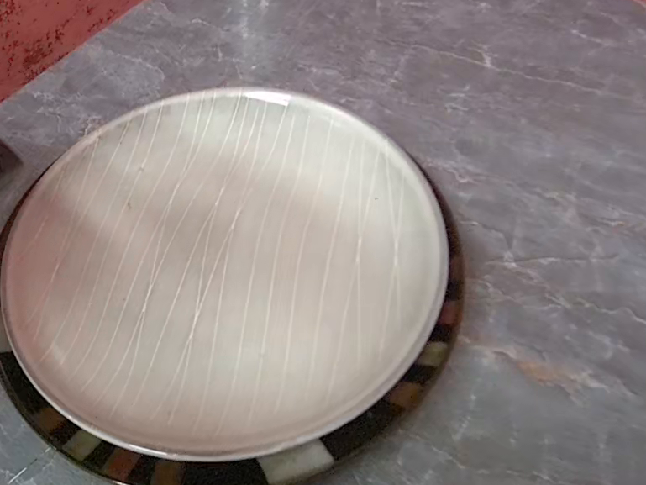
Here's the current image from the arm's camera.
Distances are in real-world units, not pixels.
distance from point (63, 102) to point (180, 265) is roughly 18.2 cm
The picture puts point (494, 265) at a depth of 31.4 cm.
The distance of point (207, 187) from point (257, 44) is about 15.1 cm.
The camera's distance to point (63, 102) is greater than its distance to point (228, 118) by 5.4 cm.
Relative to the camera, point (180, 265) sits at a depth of 28.0 cm.
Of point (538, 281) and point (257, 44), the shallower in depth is point (538, 281).
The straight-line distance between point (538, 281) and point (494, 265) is 1.9 cm.
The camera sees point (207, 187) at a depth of 30.7 cm.
